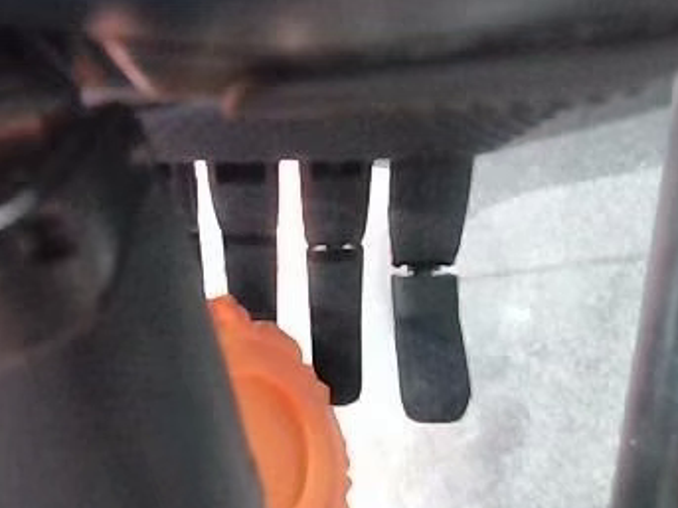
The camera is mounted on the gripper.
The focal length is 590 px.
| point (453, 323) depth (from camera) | 0.134 m |
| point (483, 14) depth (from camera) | 0.048 m |
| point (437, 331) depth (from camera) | 0.130 m |
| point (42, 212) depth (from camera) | 0.041 m |
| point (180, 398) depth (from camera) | 0.052 m |
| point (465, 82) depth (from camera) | 0.053 m |
